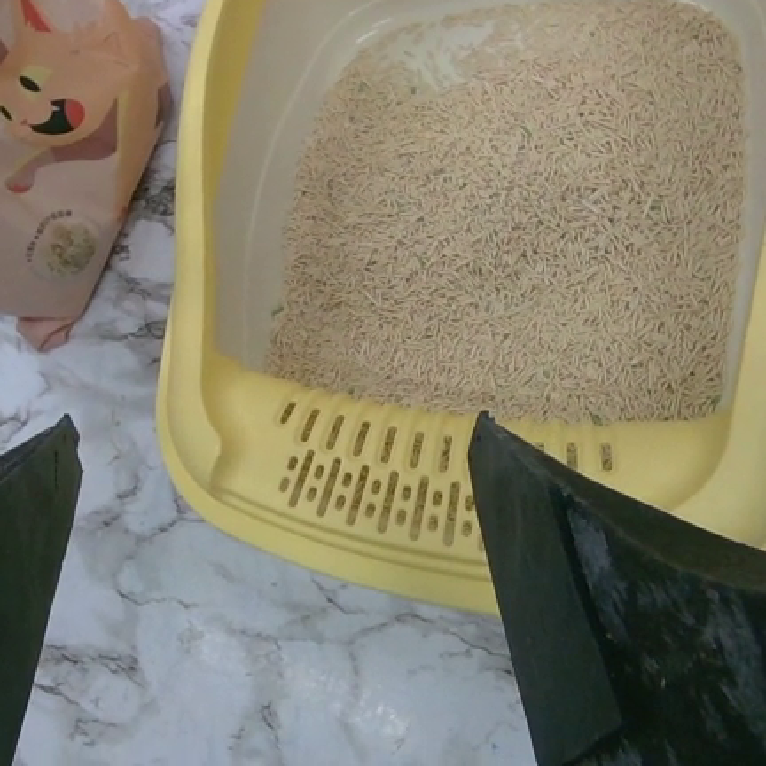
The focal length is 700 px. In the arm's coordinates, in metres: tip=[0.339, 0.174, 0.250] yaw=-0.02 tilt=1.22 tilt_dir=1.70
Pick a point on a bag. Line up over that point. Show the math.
Bag: at (39, 110)
Going straight down, the gripper lands at: (420, 500)
Gap right in the picture ≈ -0.202 m
Gap up in the picture ≈ 0.224 m
Picture right, in the arm's axes = (cos(yaw), sin(yaw)) = (cos(-0.02), sin(-0.02)) = (1.000, -0.020)
Picture up, in the arm's axes = (-sin(yaw), cos(yaw)) = (0.020, 1.000)
Move = gap right × picture right + gap up × picture up = -0.202 × (1.000, -0.020) + 0.224 × (0.020, 1.000) = (-0.198, 0.228) m
Goal = tip + move = (0.339, 0.174) + (-0.198, 0.228) = (0.141, 0.402) m
Distance to move = √((-0.198)² + 0.228²) = 0.302 m
Lined up already (within 0.02 m)? 0.302 ≥ 0.02, so no
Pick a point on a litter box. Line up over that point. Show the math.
Litter box: at (351, 488)
Going straight down, the gripper lands at: (420, 500)
Gap right in the picture ≈ -0.028 m
Gap up in the picture ≈ 0.006 m
Picture right, in the arm's axes = (cos(yaw), sin(yaw)) = (cos(-0.02), sin(-0.02)) = (1.000, -0.020)
Picture up, in the arm's axes = (-sin(yaw), cos(yaw)) = (0.020, 1.000)
Move = gap right × picture right + gap up × picture up = -0.028 × (1.000, -0.020) + 0.006 × (0.020, 1.000) = (-0.028, 0.007) m
Goal = tip + move = (0.339, 0.174) + (-0.028, 0.007) = (0.311, 0.181) m
Distance to move = √((-0.028)² + 0.007²) = 0.029 m
Lined up already (within 0.02 m)? 0.029 ≥ 0.02, so no
